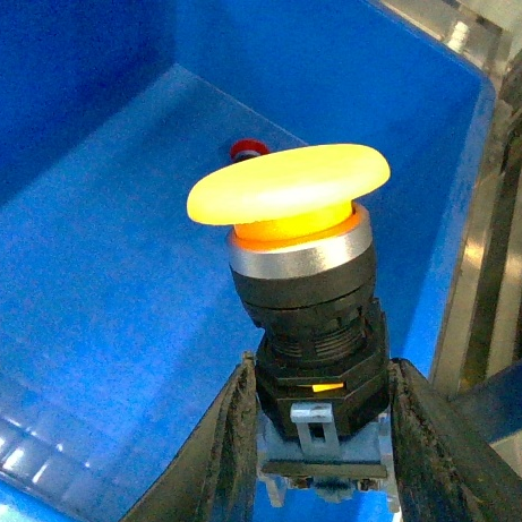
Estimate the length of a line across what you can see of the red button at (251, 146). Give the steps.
Actual size ≈ 3.9 cm
Edge pixels: (228, 153), (265, 143)
Size in pixels = sqrt((265 - 228)^2 + (153 - 143)^2) = 38 px
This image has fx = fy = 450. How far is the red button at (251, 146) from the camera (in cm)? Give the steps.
Distance from the camera = focal length * actual size / size in pixels = 450 * 3.9 / 38 = 46.2 cm
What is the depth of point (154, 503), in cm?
6.3
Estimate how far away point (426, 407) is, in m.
0.080
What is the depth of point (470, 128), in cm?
36.5
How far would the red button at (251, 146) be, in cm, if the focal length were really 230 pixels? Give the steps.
Distance from the camera = focal length * actual size / size in pixels = 230 * 3.9 / 38 = 23.6 cm
